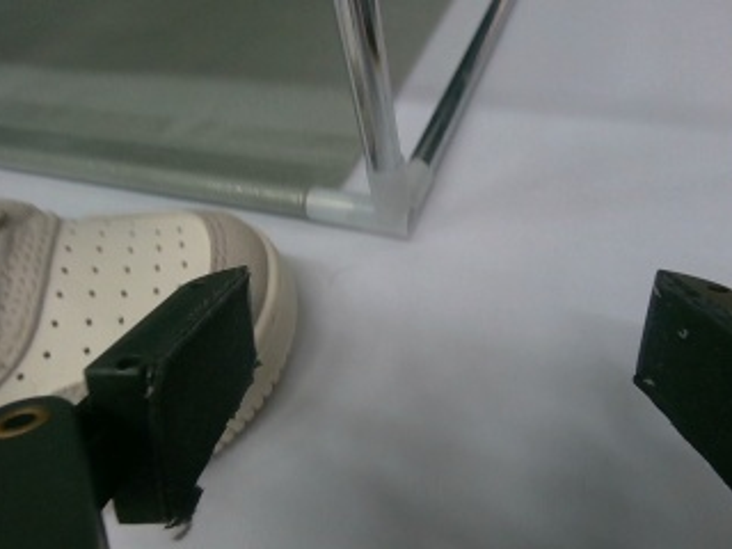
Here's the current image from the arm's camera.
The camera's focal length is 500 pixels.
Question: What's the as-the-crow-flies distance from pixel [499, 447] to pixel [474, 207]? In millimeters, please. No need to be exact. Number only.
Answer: 81

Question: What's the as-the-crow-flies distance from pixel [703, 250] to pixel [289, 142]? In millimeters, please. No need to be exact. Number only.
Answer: 151

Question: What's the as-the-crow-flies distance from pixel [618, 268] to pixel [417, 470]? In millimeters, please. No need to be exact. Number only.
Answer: 81

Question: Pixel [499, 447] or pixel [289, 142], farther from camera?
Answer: pixel [289, 142]

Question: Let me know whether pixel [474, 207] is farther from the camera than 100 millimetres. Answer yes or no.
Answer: yes

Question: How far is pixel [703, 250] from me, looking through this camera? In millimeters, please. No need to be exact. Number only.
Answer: 138

